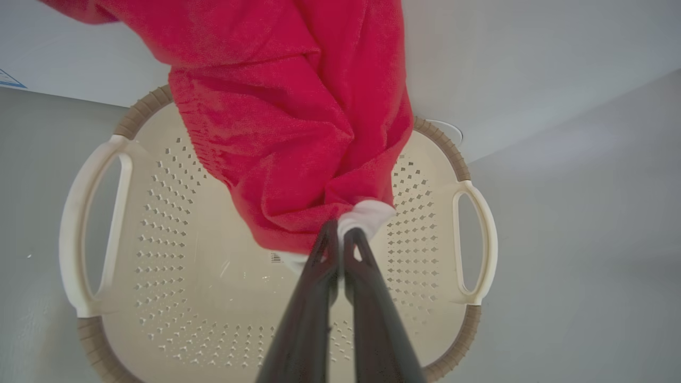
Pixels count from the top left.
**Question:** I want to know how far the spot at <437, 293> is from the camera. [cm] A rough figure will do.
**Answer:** 21 centimeters

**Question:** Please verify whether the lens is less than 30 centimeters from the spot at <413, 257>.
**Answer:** yes

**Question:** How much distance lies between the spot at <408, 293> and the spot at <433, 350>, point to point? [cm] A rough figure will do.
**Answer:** 5 centimeters

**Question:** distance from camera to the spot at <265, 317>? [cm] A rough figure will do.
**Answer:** 27 centimeters

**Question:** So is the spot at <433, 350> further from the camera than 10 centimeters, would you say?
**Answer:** yes

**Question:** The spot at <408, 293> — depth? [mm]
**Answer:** 235 millimeters

